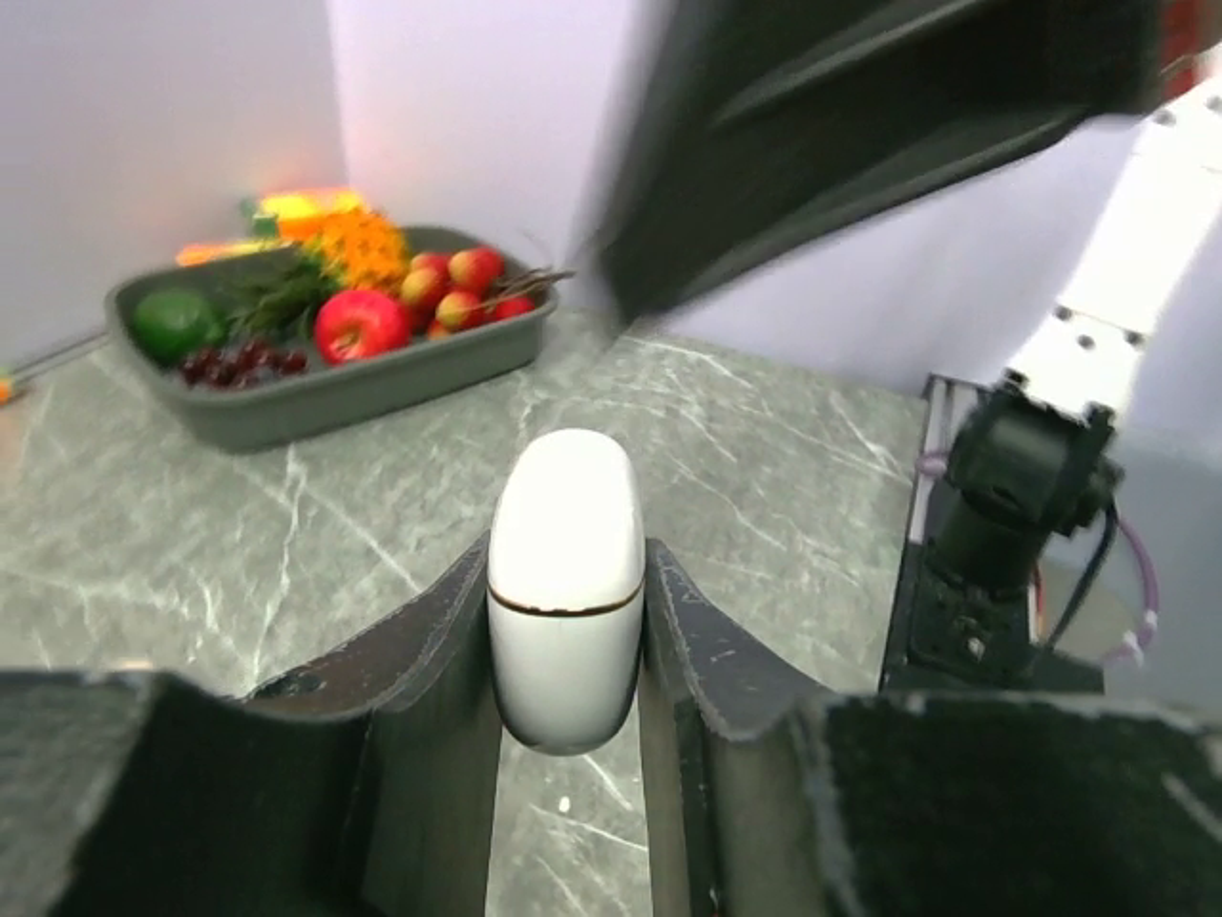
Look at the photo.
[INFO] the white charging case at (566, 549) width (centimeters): 2.1
